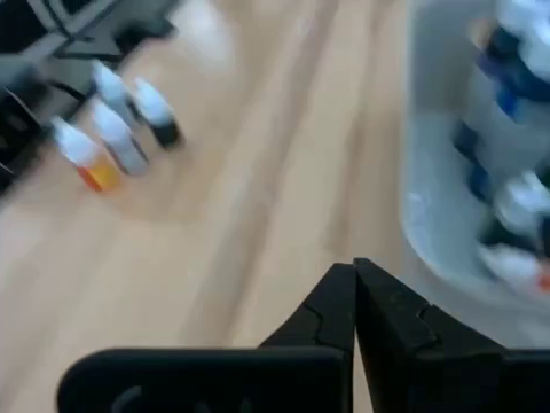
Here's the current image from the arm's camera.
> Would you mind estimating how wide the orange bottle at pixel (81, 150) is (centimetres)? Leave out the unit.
2
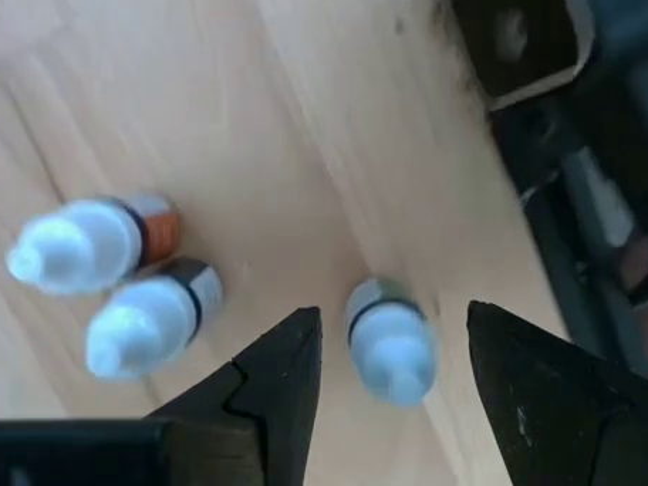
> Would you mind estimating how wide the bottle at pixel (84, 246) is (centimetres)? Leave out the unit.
2
